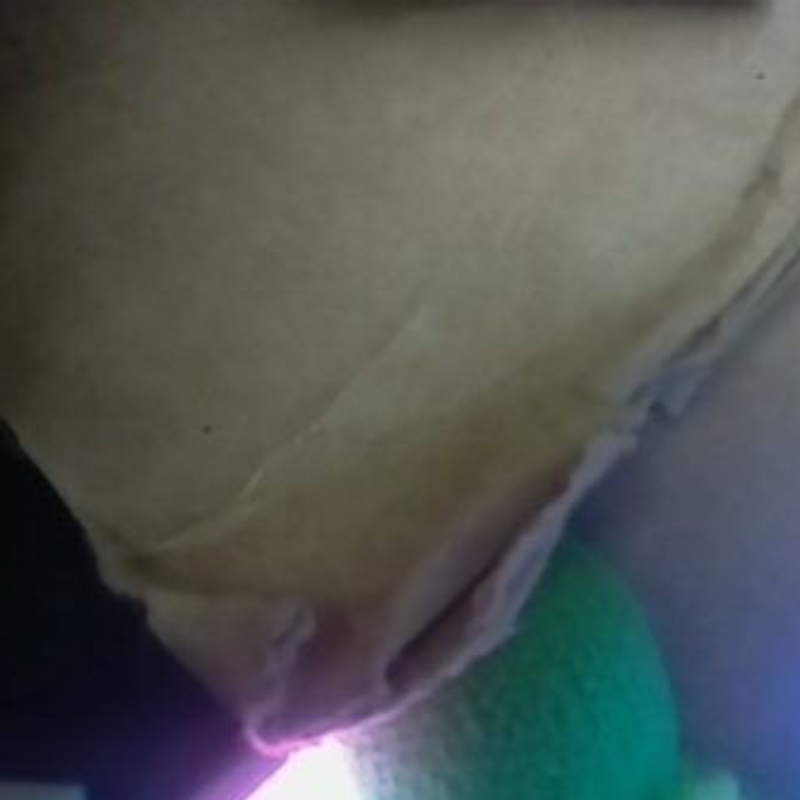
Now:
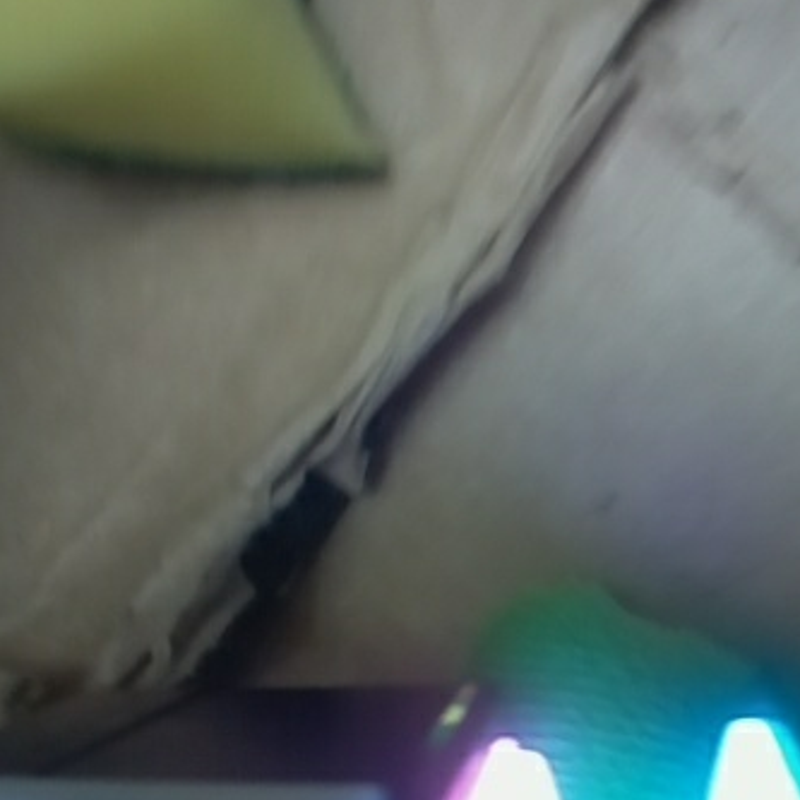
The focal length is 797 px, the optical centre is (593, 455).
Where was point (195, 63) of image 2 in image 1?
out of view
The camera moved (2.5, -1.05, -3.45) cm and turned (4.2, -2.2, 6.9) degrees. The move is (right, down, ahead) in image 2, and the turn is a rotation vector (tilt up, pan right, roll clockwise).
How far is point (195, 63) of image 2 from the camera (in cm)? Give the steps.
Match in image 1: out of view, so can't triangulate
Depth by eye ≈ 6.1 cm
